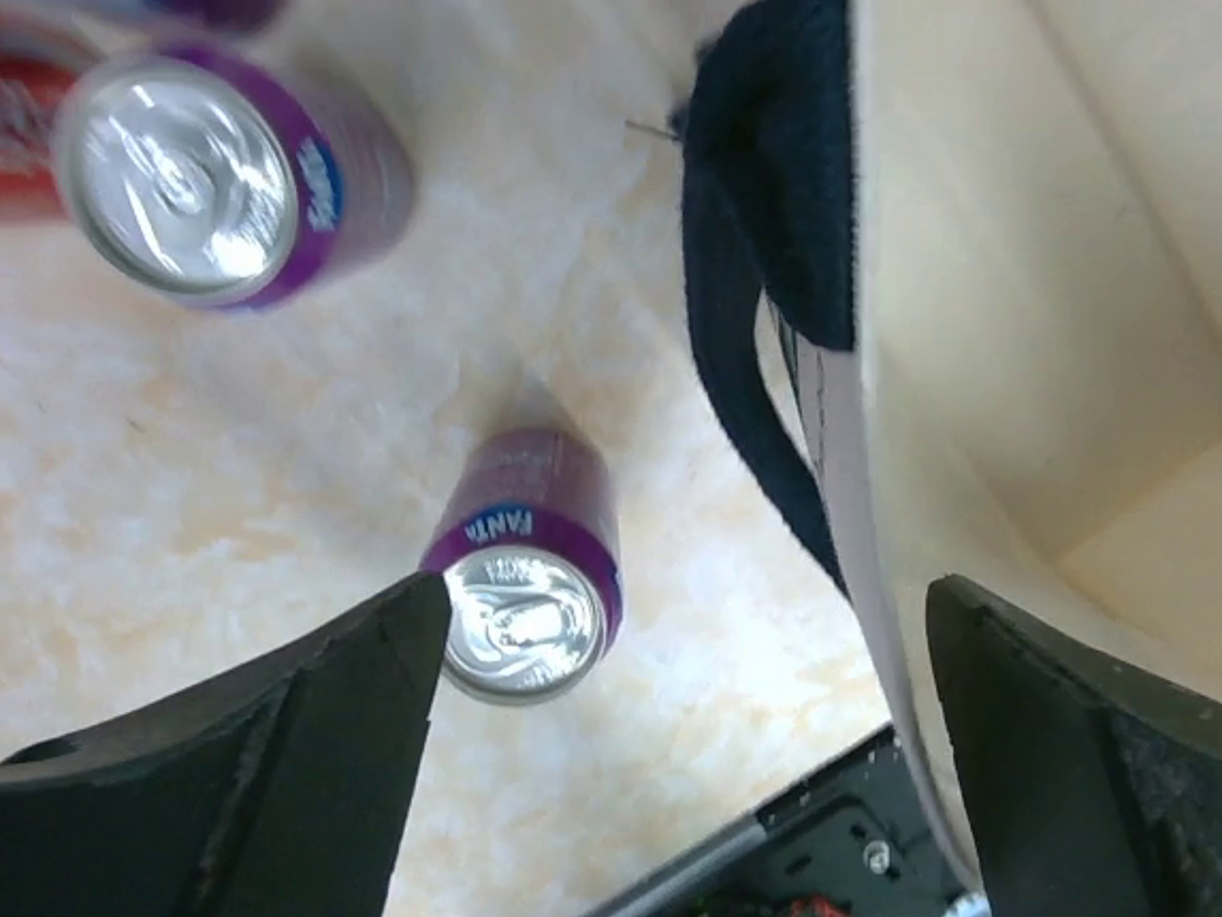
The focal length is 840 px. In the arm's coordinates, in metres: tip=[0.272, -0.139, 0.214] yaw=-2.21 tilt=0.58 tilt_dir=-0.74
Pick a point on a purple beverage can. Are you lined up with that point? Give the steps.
Purple beverage can: pixel (233, 182)
Going straight down, the gripper lands at: (660, 395)
Error right in the image ≈ -0.104 m
Error up in the image ≈ 0.076 m
Image right, in the arm's axes = (cos(yaw), sin(yaw)) = (cos(-2.21), sin(-2.21)) = (-0.597, -0.803)
Image up, in the arm's axes = (-sin(yaw), cos(yaw)) = (0.803, -0.597)
Move = error right × image right + error up × image up = -0.104 × (-0.597, -0.803) + 0.076 × (0.803, -0.597) = (0.123, 0.038) m
Goal = tip + move = (0.272, -0.139) + (0.123, 0.038) = (0.395, -0.101) m
Length of the move = √(0.123² + 0.038²) = 0.129 m
Lined up (within 0.02 m)? 0.129 ≥ 0.02, so no
